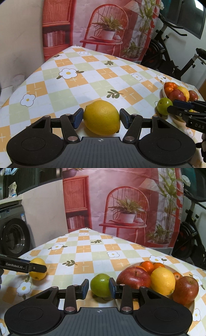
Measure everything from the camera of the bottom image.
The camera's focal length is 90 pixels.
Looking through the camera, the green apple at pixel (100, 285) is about 15.7 cm away.
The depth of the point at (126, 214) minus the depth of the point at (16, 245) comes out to -11.7 cm.
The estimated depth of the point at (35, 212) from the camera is 89.6 cm.
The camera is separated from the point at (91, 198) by 65.2 cm.
